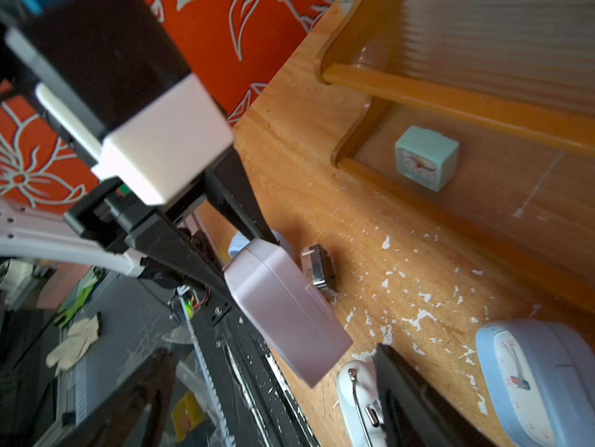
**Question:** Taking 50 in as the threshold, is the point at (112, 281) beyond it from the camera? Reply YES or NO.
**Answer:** NO.

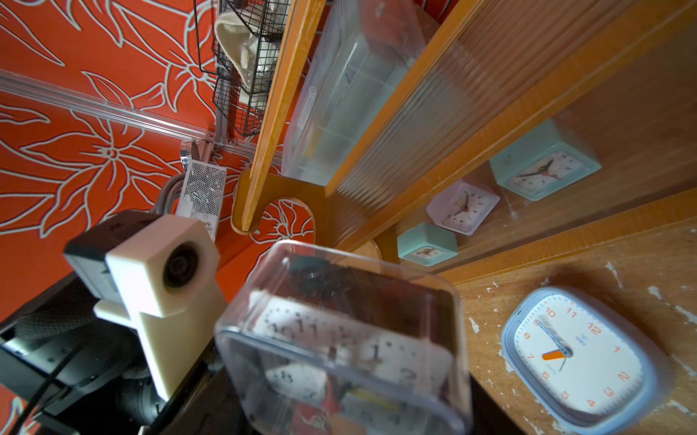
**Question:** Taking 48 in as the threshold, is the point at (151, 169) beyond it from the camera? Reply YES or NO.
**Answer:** NO.

